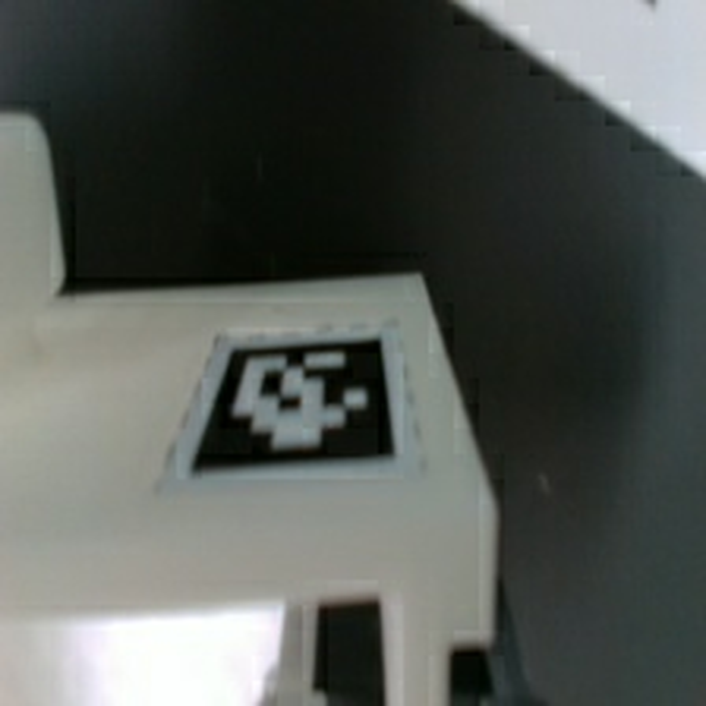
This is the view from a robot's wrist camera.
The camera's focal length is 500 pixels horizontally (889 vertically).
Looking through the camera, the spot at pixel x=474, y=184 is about 92 mm away.
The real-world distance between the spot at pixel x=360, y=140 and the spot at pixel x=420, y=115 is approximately 11 mm.
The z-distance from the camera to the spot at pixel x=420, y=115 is 90 mm.
